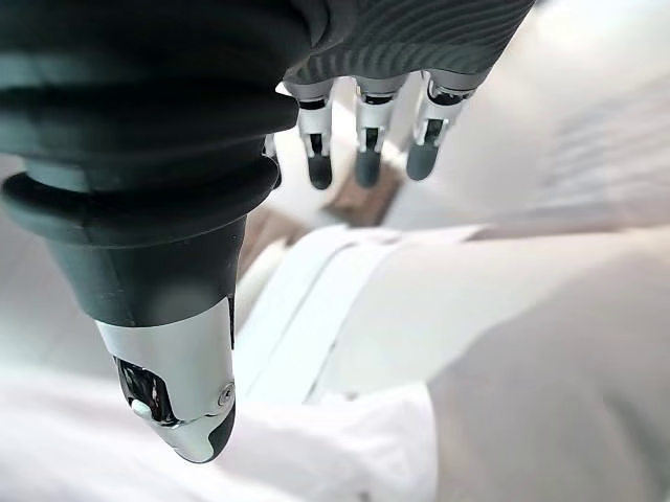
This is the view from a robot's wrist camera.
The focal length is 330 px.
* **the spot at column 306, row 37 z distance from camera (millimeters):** 63
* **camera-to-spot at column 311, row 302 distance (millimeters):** 958
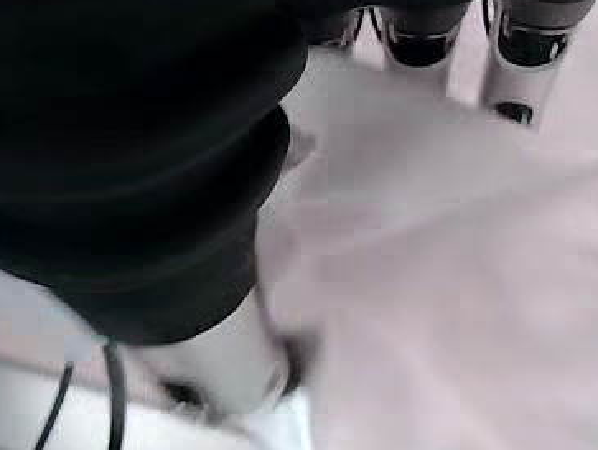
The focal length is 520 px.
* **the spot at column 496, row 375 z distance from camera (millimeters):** 118
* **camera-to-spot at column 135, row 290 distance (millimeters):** 67
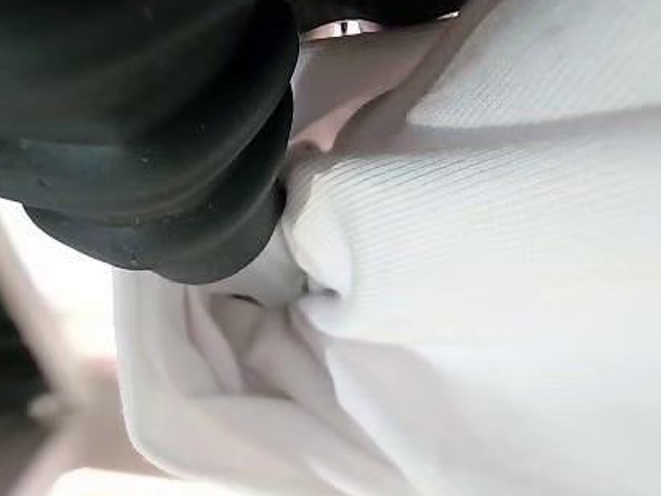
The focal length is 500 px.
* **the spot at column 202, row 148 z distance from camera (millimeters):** 61
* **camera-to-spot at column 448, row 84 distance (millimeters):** 77
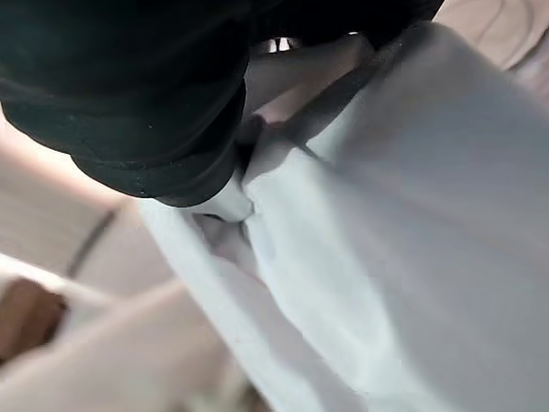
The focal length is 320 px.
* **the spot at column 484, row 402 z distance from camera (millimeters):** 73
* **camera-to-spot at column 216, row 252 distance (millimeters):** 93
